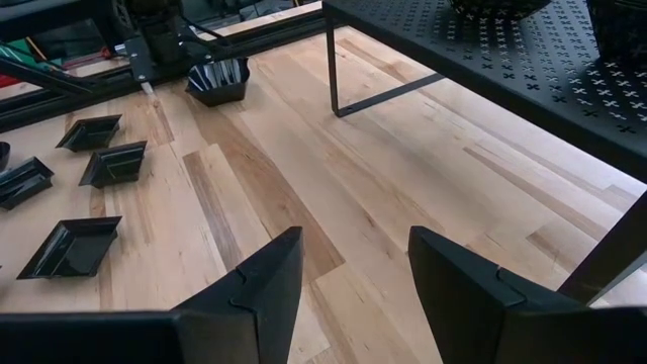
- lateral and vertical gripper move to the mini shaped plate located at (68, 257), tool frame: 25 centimetres left, 11 centimetres down
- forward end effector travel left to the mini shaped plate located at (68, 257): 15 centimetres
